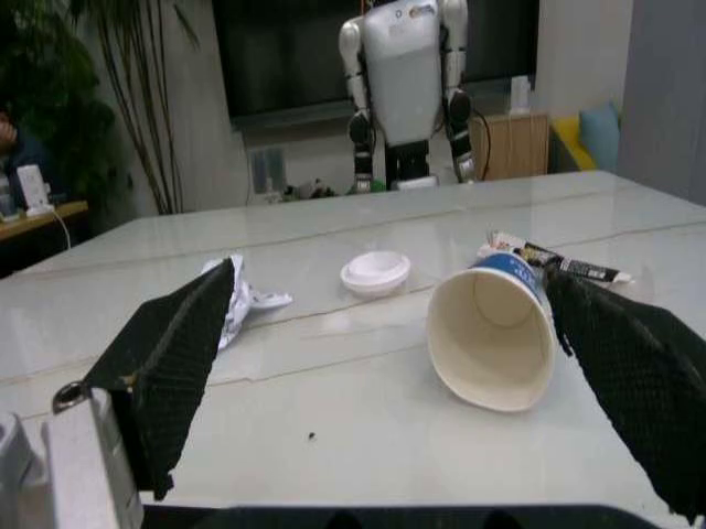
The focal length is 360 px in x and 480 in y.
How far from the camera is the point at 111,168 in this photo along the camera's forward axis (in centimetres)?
272.7

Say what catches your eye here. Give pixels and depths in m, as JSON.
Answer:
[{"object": "cup", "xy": [494, 335], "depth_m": 0.276}]

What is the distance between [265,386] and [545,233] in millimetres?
453

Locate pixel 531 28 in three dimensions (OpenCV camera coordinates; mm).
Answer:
(1038, -1037, 2012)

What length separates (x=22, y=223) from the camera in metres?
1.429

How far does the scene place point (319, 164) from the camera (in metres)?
2.557

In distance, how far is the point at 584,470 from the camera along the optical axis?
217 millimetres

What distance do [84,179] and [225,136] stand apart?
0.940m

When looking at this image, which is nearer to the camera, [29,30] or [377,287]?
[377,287]

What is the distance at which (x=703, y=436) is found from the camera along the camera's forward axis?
67 mm

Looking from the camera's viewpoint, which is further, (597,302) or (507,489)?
(507,489)

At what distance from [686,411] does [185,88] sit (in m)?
2.950

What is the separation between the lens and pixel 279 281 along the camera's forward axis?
0.530 m

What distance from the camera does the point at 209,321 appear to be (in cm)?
9.8

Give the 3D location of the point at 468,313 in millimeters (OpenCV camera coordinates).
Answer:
(93, 26, 278)

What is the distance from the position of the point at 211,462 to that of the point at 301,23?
233.3 cm

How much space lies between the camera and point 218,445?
0.910ft

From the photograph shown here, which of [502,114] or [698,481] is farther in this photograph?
[502,114]
